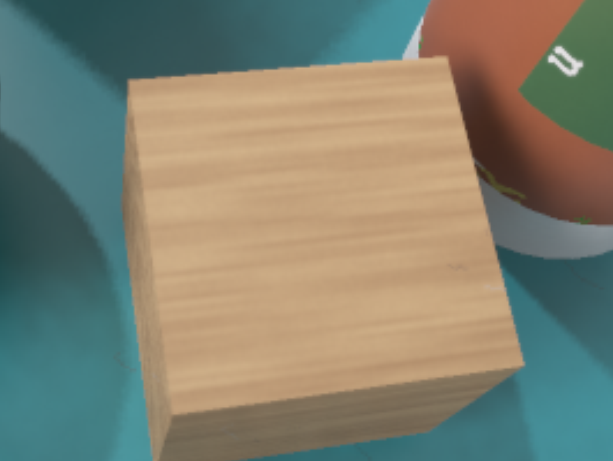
### Pixel (89, 149) and the block located at (308, 260): which is further from the camera?
pixel (89, 149)

### What is the depth value of pixel (512, 283) (cm)? No need to be exact. Write numbers in words.
seventeen centimetres

### Pixel (419, 61) — depth (cm)? No need to be exact. Write numbers in words.
fourteen centimetres

### Pixel (325, 455) vs pixel (424, 249), which is nearer the lens?
pixel (424, 249)

### Give me the depth of pixel (500, 103). (Unit: cm) No need to be exact. Write numbers in words.
fifteen centimetres

### Estimate how far pixel (89, 149) lies from pixel (419, 61) in the physical scene. (Unit: cm) No need to be exact. Write numbers in words.
six centimetres

